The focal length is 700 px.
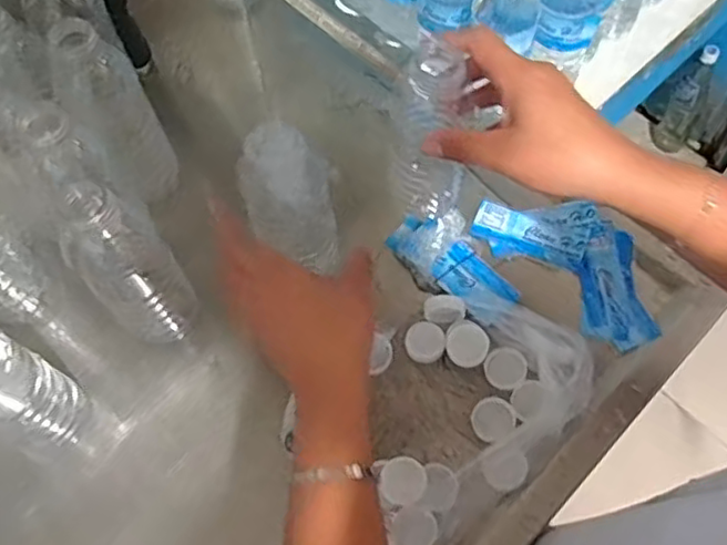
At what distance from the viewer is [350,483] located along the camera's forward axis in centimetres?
38.3

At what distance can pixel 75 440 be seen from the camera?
548mm

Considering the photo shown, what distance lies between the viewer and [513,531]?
0.472m

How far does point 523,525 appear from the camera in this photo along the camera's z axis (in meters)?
0.472

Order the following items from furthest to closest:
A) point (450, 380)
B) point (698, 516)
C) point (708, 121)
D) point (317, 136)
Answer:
point (708, 121) → point (317, 136) → point (450, 380) → point (698, 516)

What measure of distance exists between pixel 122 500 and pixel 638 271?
0.429 meters

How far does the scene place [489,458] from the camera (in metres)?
0.488

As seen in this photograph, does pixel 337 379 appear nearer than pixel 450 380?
Yes

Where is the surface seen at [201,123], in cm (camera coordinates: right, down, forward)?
(-17.5, -16.1, 76.8)

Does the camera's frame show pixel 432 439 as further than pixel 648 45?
No

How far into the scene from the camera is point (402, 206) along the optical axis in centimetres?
59.1

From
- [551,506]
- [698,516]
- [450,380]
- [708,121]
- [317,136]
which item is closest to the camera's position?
[698,516]

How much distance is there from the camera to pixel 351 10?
0.702 metres

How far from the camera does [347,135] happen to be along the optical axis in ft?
2.112

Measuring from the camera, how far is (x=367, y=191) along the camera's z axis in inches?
23.86

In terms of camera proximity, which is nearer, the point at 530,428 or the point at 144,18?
the point at 530,428

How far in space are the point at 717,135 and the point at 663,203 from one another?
1358mm

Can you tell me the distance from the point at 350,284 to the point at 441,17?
0.959 ft

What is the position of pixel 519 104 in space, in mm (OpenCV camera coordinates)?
(91, -98, 401)

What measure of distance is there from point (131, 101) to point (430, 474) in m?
0.347

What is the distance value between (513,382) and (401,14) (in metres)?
0.379

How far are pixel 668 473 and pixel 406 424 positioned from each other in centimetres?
106.2

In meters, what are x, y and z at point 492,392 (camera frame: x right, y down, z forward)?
(0.097, 0.090, 0.523)
